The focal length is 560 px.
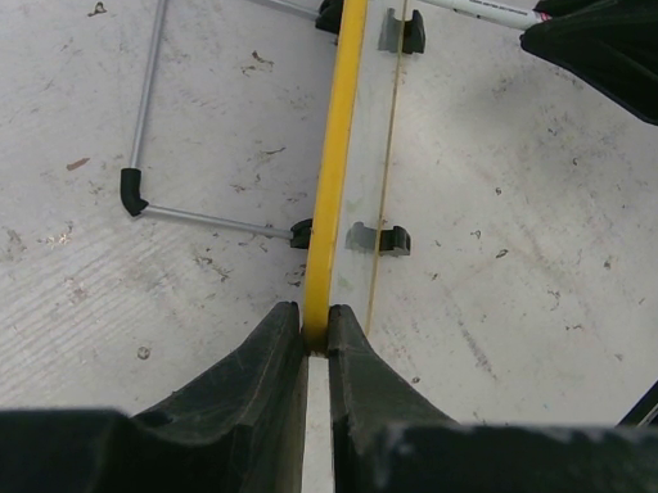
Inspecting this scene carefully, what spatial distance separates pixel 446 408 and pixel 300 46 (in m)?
0.253

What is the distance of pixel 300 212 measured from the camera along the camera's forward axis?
34.4 cm

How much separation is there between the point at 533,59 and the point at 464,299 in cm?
19.5

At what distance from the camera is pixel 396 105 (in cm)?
37.7

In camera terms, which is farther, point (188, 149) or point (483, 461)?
point (188, 149)

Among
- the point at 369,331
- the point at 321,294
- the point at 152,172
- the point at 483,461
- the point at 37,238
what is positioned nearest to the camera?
the point at 483,461

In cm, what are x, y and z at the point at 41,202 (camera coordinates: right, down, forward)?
(-15.3, -2.4, 29.7)

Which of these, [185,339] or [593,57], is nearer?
[593,57]

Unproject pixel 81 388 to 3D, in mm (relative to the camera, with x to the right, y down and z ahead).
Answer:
(-130, 75, 291)

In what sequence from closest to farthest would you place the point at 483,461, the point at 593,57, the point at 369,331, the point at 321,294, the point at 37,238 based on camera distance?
the point at 483,461 < the point at 321,294 < the point at 593,57 < the point at 37,238 < the point at 369,331

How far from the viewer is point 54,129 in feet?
0.998

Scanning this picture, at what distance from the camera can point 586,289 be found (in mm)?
411

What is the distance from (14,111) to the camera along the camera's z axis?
0.980ft

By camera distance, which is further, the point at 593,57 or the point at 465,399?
the point at 465,399

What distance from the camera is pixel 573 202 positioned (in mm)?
417

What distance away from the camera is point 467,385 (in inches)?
14.45

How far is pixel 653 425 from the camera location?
414 mm

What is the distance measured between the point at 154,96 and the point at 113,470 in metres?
0.319

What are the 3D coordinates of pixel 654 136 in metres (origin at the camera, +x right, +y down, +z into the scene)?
(0.269, -0.091, 0.454)

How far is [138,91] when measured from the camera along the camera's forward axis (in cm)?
32.1

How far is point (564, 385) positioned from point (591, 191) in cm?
14.9

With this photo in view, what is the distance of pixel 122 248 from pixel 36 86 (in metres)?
0.100

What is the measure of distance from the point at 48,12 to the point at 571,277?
0.382 m
